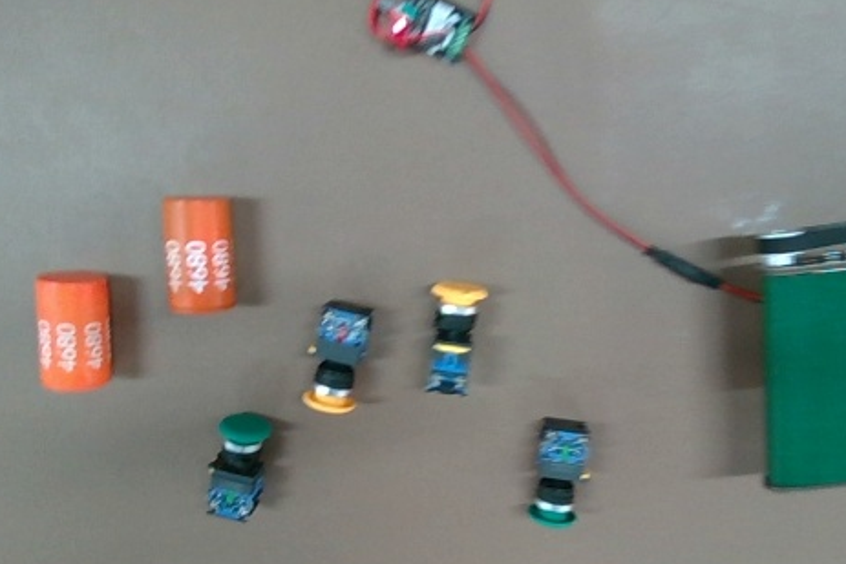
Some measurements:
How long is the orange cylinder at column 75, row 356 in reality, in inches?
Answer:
It's about 3.4 inches long.
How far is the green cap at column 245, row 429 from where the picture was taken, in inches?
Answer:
Somewhere near 20.9 inches.
